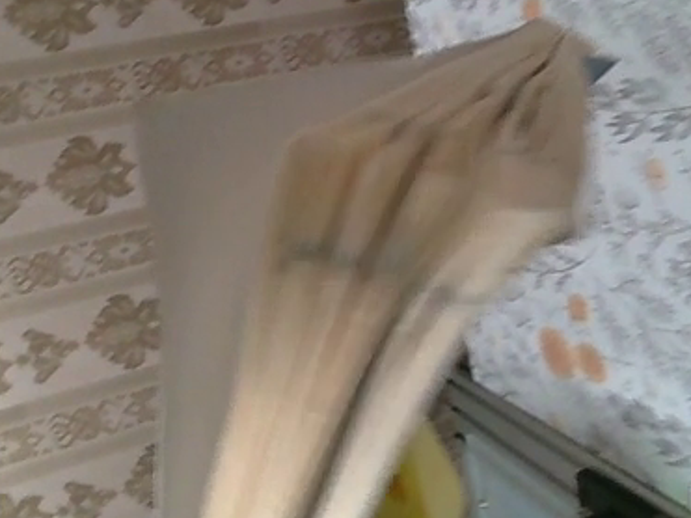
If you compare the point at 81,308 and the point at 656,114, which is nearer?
the point at 656,114

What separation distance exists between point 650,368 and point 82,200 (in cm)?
45.9

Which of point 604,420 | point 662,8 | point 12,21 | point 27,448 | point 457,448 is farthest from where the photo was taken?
point 457,448

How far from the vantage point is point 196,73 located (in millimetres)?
632

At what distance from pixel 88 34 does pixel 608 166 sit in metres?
0.431

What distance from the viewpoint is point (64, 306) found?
2.058ft

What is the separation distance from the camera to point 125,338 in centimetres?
64.9

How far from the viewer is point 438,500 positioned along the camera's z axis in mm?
174

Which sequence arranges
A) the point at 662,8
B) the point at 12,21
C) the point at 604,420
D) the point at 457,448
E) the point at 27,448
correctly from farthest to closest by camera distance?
the point at 457,448
the point at 27,448
the point at 12,21
the point at 604,420
the point at 662,8

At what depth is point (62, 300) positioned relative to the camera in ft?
2.053

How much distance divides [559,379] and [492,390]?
11.9cm

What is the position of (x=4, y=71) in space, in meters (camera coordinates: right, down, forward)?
(-0.281, -0.154, 0.580)

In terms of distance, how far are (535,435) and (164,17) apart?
0.473 m

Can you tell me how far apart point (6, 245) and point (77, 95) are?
138 millimetres

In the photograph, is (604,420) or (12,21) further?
(12,21)

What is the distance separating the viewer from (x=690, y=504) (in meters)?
0.456

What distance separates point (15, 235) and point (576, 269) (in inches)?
17.61

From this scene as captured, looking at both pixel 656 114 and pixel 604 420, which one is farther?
pixel 604 420

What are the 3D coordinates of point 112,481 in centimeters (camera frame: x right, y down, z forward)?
(-20.9, 19.8, 66.5)

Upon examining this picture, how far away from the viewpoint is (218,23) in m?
0.632

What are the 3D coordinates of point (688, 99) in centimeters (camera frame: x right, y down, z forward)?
(17.3, -8.1, 36.3)

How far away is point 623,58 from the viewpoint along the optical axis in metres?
0.397

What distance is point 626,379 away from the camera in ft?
1.572
